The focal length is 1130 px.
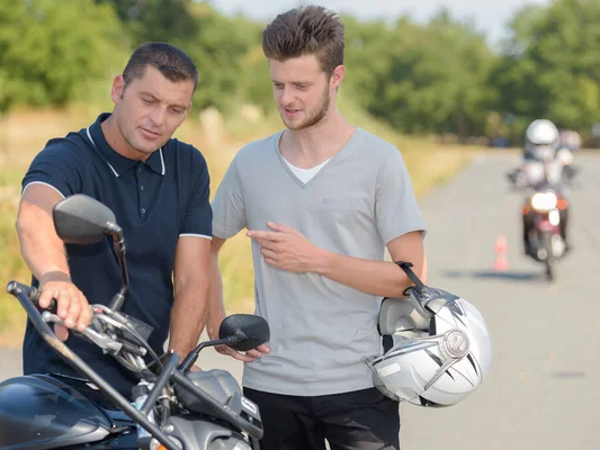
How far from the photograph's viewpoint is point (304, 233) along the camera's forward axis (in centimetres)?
371

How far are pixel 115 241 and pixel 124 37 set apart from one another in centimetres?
6432

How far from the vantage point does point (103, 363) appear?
3323mm

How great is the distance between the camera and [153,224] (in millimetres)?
3417

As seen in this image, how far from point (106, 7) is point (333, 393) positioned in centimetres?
5992

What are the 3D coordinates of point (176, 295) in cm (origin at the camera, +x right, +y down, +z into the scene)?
(-39, 22, 353)

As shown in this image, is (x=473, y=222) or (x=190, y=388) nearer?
(x=190, y=388)

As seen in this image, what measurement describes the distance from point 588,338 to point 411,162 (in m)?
30.4

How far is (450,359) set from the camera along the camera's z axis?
3317mm

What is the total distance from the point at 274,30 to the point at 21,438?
1545 millimetres

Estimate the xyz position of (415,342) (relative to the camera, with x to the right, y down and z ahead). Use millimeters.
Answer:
(350, 355, 3400)

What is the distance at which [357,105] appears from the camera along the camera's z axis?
111 feet

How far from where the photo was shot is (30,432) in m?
2.68

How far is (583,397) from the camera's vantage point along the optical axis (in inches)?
308

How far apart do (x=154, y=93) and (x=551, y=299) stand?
943 cm

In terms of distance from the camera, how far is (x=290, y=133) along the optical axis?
3881 mm

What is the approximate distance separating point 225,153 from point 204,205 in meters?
16.3

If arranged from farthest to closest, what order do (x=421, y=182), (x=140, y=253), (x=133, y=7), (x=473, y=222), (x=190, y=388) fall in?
(x=133, y=7), (x=421, y=182), (x=473, y=222), (x=140, y=253), (x=190, y=388)

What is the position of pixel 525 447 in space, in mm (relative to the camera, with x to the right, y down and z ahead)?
(1307, 1291, 6541)

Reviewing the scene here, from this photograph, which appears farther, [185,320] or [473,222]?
[473,222]

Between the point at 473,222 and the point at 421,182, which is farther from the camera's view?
the point at 421,182

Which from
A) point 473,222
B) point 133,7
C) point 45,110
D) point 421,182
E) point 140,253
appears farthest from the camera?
point 133,7

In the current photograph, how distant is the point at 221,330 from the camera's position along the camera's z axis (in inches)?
121
